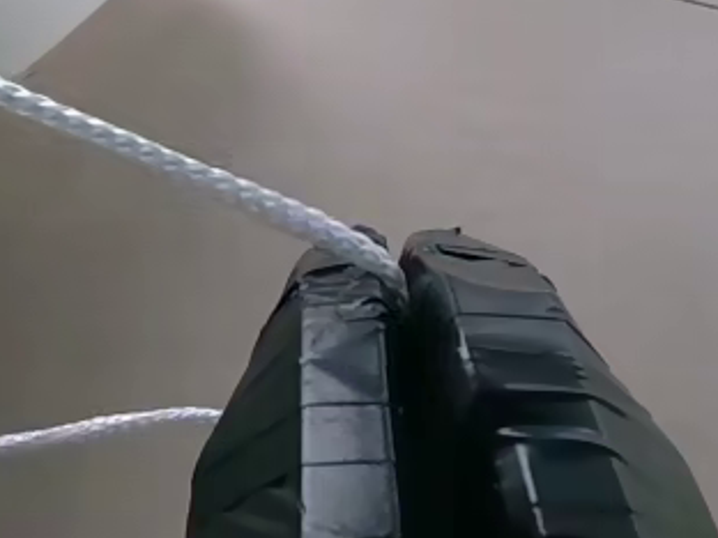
| camera distance difference the point at (684, 5) vs the point at (528, 302) | 18.6 cm. |
| camera distance difference the point at (663, 51) vs the point at (624, 247) | 4.3 cm. |
| camera distance difference the point at (576, 247) vs the point at (590, 392) | 13.4 cm. |
| the point at (518, 217) z-depth | 20.4 cm. |
| distance the point at (624, 247) to the point at (518, 217) | 2.4 cm. |
| distance the point at (576, 247) to the point at (663, 51) | 7.9 cm. |
